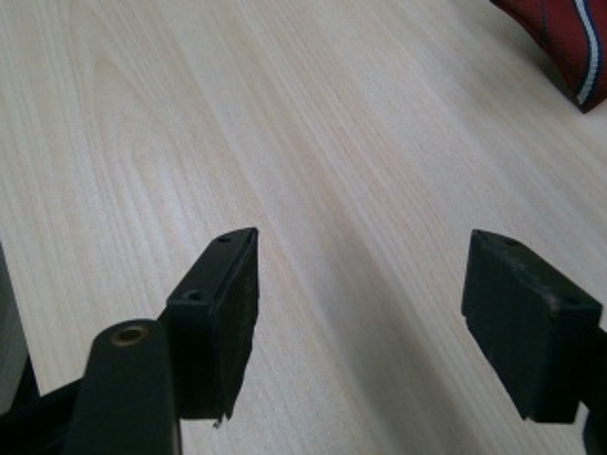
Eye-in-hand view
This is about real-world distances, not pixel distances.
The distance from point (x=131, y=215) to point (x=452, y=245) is 0.128 m.
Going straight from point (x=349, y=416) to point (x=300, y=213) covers 0.074 m.
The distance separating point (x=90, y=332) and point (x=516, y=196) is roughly 0.170 m.
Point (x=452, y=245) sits 0.146 m from the camera.
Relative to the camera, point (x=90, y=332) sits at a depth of 0.164 m.
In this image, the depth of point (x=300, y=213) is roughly 0.160 m.
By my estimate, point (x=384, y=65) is 0.169 m from the camera.
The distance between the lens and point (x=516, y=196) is 0.146 m.
